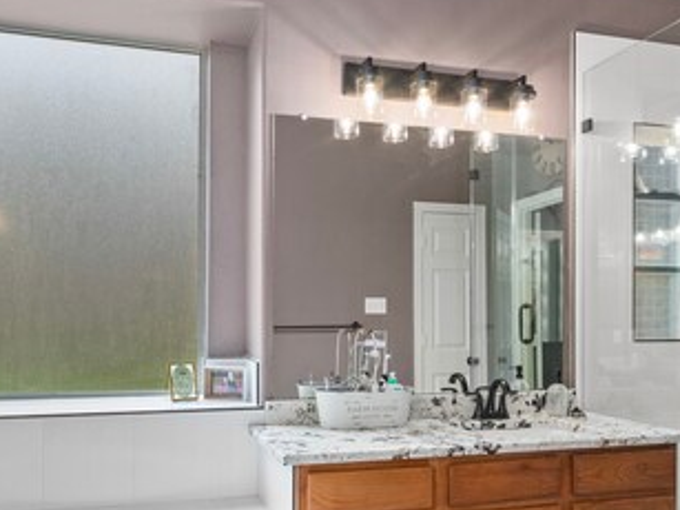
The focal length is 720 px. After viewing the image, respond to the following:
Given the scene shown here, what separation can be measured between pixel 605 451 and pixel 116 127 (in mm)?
2236

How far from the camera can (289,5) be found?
112 inches

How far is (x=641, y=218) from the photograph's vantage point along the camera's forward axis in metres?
3.05

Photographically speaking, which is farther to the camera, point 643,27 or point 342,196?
point 643,27

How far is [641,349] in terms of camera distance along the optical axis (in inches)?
118

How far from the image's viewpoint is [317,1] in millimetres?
2892

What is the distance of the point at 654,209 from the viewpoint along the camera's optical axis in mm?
3027

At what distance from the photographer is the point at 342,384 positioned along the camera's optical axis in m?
2.64

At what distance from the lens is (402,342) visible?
2824mm

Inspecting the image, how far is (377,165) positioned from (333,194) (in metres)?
0.22

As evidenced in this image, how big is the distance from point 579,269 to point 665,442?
2.83 feet

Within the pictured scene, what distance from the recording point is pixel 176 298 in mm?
2942

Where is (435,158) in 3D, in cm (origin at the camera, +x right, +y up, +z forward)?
(38, 38, 296)

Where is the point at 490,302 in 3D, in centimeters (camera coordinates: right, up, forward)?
(61, -20, 292)

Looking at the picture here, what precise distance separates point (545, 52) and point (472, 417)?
1.58 metres

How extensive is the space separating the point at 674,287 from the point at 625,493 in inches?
36.9

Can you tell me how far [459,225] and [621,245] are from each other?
727 millimetres

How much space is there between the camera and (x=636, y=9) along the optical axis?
3.37 m

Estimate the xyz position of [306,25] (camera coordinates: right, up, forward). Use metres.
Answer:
(-0.13, 0.87, 2.87)
